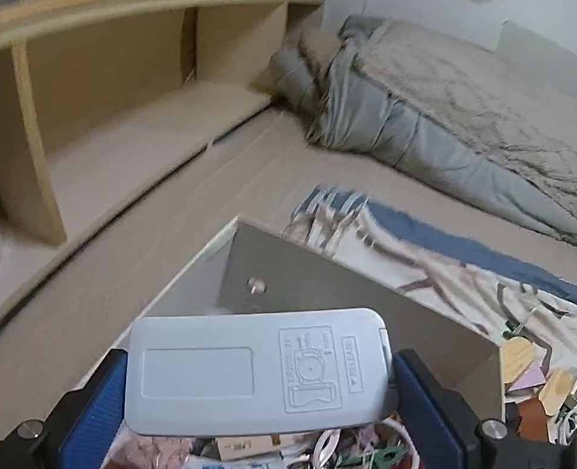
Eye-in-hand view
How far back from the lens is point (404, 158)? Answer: about 28.3 inches
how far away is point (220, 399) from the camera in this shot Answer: about 3.8 inches
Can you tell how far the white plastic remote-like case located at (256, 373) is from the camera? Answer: about 4.0 inches
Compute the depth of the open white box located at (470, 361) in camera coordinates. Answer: about 11.3 inches
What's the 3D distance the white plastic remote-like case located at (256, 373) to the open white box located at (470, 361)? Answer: about 10.4 inches
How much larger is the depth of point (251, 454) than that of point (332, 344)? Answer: about 4.6 inches
